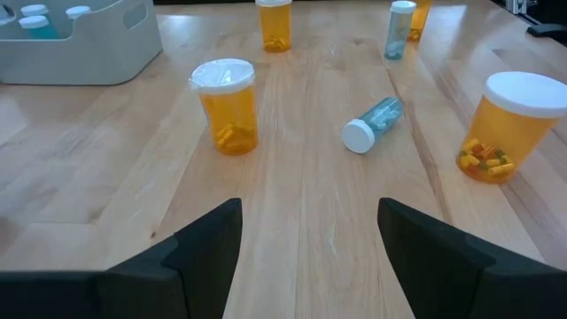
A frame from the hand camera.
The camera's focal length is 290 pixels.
[INFO] finger-to-toppled teal bottle at (374, 123) gap: 15 cm
